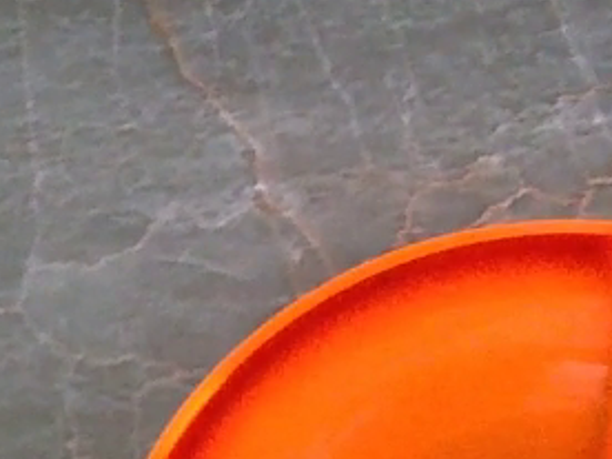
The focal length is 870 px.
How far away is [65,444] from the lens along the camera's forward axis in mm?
99

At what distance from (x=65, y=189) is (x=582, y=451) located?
0.064m

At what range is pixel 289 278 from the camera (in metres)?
0.099

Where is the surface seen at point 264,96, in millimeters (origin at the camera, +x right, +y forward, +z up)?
(-5, 102, 15)

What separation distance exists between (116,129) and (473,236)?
0.044 metres

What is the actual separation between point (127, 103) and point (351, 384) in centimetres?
4.3

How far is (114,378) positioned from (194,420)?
0.017 meters

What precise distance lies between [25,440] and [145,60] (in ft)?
0.153

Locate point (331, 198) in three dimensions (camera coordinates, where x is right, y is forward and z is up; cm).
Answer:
(0.3, 9.9, 0.3)

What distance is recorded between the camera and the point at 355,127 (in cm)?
10.0

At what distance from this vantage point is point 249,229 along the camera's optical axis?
10.0cm

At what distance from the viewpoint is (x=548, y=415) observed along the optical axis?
82mm

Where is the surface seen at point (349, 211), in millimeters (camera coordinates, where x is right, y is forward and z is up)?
(5, 99, 2)

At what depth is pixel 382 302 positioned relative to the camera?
87 millimetres

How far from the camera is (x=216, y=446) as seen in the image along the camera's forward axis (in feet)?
0.282

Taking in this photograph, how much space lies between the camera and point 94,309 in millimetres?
100

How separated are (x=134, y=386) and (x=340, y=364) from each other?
0.027m

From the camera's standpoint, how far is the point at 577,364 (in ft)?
0.268
